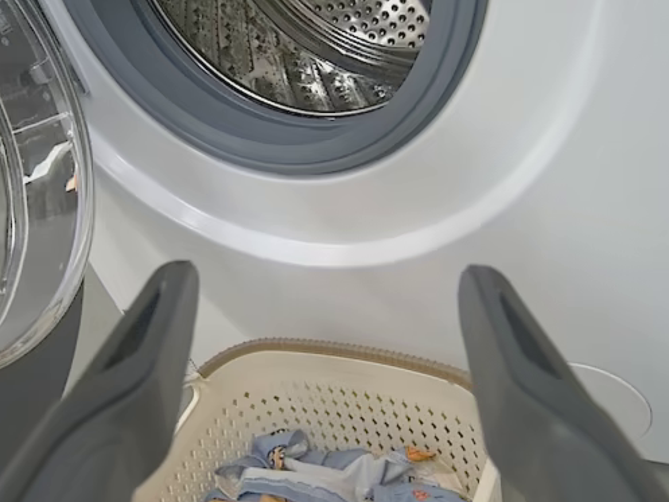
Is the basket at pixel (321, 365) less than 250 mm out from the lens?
no
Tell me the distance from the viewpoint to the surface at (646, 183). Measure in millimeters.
387 mm
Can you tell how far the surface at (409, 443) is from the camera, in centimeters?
59.2 cm
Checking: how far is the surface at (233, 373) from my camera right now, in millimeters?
618 mm
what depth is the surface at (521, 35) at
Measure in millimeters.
375 mm
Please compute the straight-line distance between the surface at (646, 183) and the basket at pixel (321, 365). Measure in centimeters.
32.3 cm
